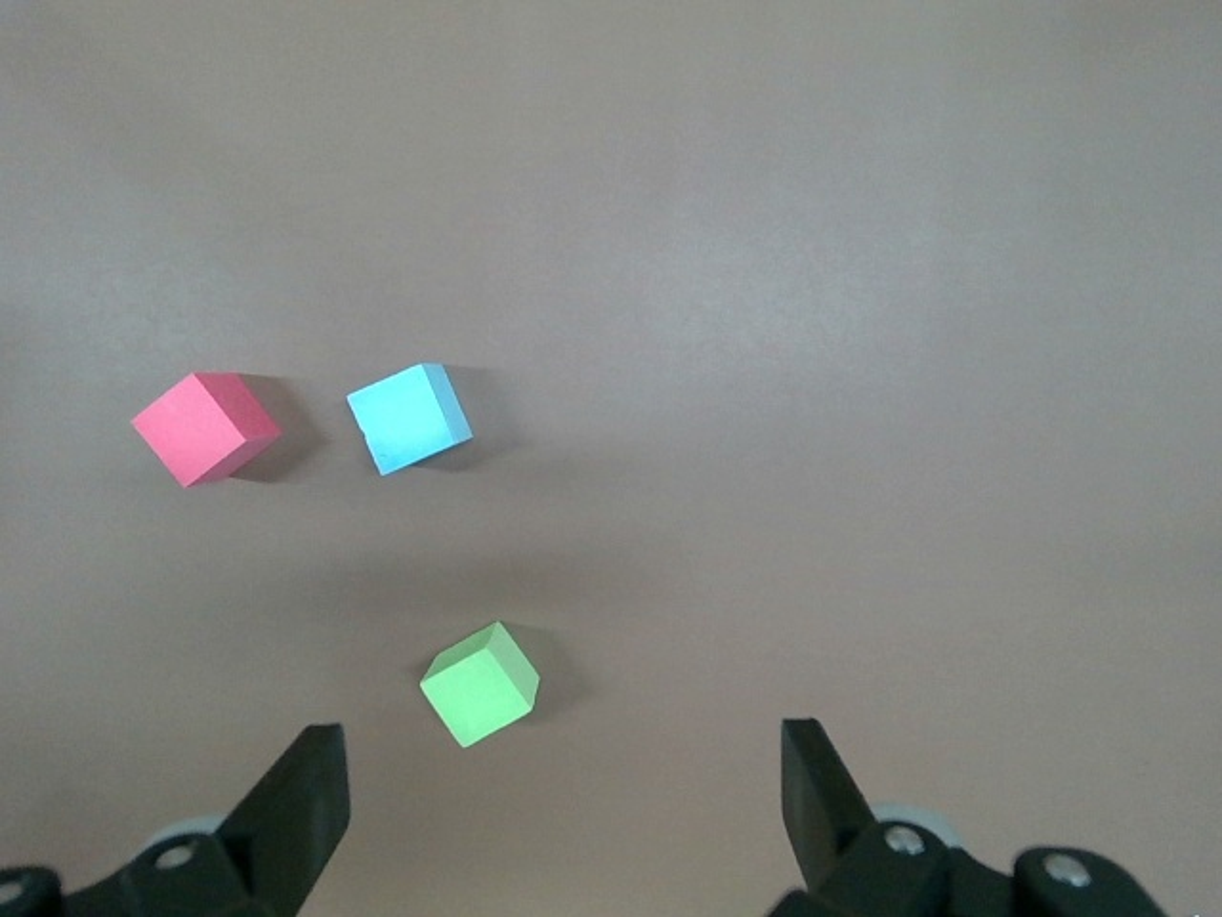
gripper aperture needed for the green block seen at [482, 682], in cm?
7.5 cm
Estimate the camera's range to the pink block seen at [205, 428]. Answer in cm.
51.3 cm
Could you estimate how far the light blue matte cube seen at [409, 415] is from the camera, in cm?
51.0 cm
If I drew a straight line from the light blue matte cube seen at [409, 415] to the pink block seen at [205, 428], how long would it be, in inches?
5.7 in
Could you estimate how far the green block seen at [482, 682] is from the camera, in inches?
21.0 in
